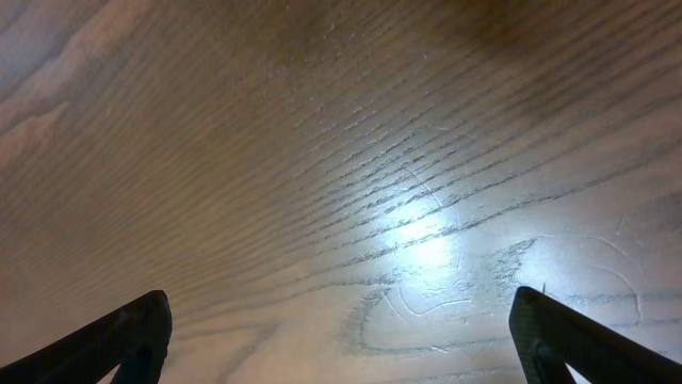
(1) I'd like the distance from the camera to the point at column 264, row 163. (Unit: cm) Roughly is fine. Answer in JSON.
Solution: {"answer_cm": 18}
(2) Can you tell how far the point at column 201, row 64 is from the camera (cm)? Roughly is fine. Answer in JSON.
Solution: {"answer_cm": 17}
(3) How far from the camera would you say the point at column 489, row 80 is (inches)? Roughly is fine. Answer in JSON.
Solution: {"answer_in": 5}
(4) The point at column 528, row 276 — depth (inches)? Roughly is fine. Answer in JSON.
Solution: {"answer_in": 6}
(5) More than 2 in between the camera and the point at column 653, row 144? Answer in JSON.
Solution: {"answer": true}
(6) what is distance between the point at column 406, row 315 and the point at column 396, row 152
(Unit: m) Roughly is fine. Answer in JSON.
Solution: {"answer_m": 0.09}
